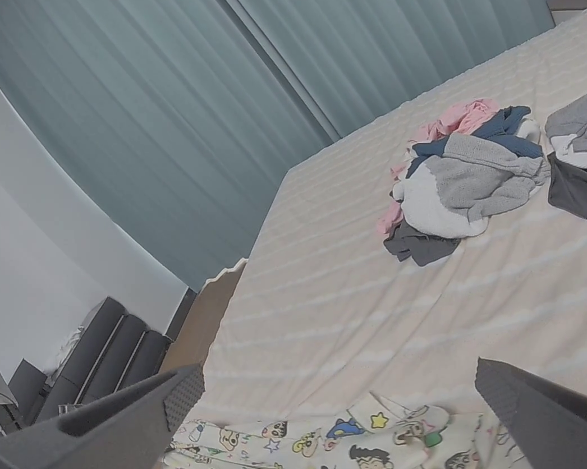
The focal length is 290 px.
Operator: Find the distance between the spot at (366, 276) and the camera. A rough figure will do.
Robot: approx. 54 cm
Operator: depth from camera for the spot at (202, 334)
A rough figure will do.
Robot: approx. 182 cm
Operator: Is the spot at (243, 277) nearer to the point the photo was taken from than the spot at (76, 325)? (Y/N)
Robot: Y
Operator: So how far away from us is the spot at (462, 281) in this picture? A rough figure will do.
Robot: approx. 38 cm
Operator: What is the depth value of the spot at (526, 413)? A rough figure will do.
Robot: approx. 6 cm
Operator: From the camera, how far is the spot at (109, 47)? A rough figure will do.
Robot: approx. 128 cm
